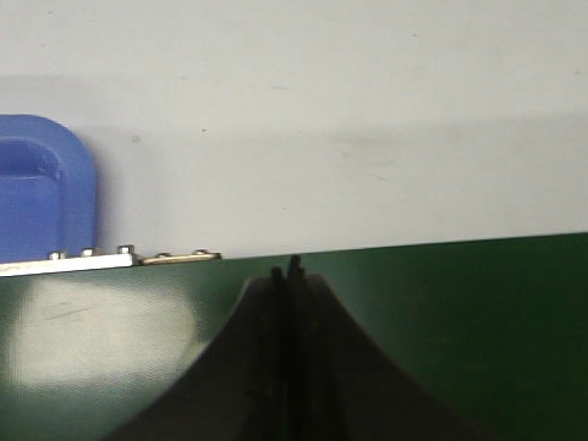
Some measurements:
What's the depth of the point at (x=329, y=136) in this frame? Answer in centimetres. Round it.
33 cm or so.
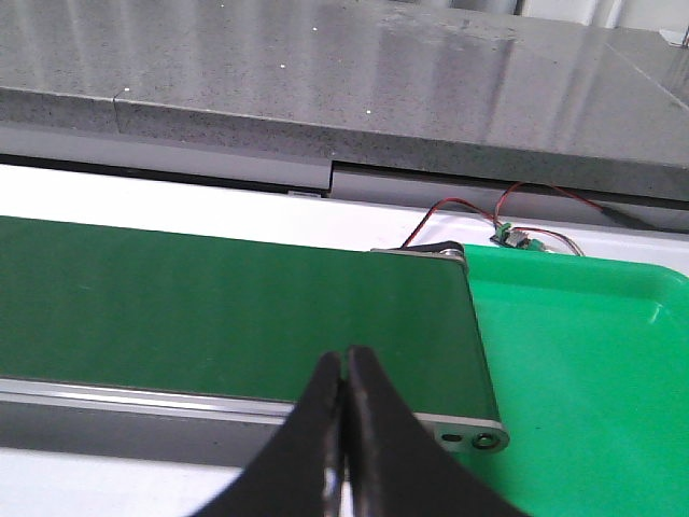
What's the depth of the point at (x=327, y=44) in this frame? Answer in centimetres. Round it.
77 cm or so.
